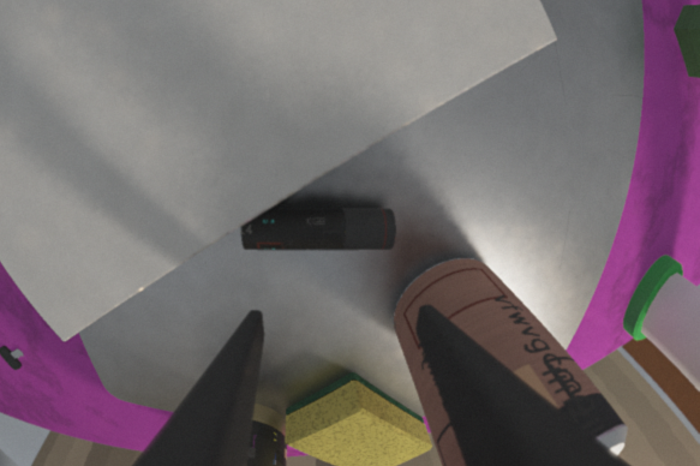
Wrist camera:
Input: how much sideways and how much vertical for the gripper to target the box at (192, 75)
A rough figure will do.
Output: left 2 in, up 3 in
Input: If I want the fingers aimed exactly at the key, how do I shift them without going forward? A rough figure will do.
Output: left 12 in, down 5 in
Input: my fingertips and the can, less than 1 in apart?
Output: nope
